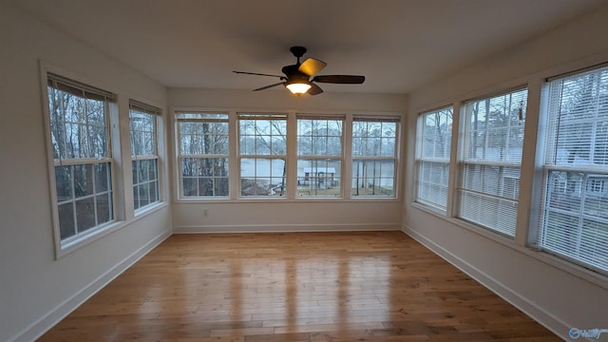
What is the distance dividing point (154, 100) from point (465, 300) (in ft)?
14.8

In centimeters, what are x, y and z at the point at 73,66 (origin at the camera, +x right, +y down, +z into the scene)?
(-207, -93, 225)

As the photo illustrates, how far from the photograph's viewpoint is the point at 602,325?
1739mm

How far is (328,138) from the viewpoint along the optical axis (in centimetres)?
438

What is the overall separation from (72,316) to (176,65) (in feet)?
8.79

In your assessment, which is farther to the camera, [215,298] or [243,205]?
[243,205]

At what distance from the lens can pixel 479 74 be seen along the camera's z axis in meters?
2.79

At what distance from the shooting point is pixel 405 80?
3.54 meters

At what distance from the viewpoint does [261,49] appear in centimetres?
250

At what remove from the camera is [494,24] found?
198 cm

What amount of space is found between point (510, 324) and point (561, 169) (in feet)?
4.40

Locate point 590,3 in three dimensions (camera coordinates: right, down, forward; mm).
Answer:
(1918, -1123, 1676)

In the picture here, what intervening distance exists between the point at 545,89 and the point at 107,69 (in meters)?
4.20

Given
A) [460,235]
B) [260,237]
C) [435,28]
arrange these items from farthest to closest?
[260,237]
[460,235]
[435,28]

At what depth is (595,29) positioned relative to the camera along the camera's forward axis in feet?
5.81

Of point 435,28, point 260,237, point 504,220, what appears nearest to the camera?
point 435,28

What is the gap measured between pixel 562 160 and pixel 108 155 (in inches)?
173

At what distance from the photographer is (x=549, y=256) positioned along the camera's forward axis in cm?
209

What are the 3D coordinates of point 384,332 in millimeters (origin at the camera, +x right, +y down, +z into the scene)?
(637, 1277, 1985)

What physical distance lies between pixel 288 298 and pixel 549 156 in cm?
263

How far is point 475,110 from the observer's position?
9.68 ft

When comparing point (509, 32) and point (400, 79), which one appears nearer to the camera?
point (509, 32)

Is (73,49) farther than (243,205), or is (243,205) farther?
(243,205)
